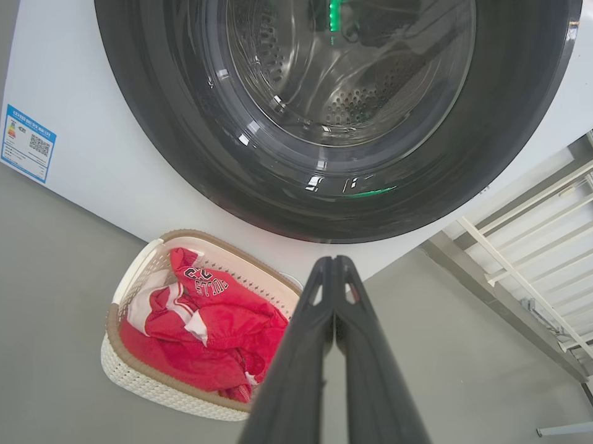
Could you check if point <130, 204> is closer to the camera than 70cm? yes
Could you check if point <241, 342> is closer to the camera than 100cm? yes
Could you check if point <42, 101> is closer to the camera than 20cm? no
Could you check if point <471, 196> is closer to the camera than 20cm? no
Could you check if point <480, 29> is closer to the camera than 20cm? no
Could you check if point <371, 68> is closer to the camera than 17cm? no
